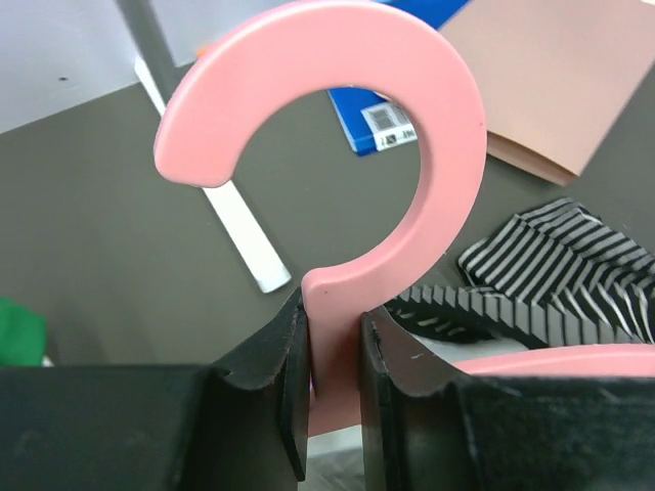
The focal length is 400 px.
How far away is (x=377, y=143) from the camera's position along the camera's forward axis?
44.7 centimetres

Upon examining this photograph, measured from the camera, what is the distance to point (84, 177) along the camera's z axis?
0.465 metres

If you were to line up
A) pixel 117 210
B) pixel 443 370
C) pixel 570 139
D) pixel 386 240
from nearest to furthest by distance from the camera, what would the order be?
pixel 443 370, pixel 386 240, pixel 570 139, pixel 117 210

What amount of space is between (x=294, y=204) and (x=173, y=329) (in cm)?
17.3

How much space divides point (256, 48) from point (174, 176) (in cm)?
3.0

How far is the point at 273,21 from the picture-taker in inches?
2.84

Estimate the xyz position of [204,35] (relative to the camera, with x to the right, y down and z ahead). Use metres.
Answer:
(-0.171, -0.280, 0.525)

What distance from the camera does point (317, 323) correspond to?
114mm

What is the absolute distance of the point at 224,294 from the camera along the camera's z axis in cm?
38.6

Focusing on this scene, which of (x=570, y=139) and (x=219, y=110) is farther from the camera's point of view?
(x=570, y=139)

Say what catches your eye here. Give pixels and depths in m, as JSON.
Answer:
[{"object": "hook", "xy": [450, 133], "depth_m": 0.094}]

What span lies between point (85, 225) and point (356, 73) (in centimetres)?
44.8

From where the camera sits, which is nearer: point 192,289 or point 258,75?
point 258,75

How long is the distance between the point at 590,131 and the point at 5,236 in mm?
626

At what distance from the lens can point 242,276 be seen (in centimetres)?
39.3

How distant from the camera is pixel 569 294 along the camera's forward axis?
329 mm

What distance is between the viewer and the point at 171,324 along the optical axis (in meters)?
0.376

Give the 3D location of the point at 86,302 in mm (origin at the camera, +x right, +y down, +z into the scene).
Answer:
(-244, 56, 392)
